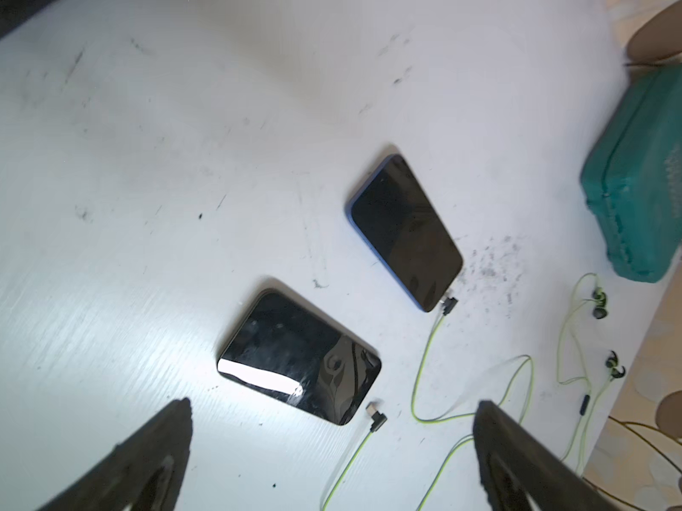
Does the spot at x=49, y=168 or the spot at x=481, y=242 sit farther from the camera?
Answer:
The spot at x=481, y=242 is further.
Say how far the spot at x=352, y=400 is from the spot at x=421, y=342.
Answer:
Somewhere around 9.5 centimeters.
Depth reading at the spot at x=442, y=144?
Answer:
About 27.7 centimeters from the camera.
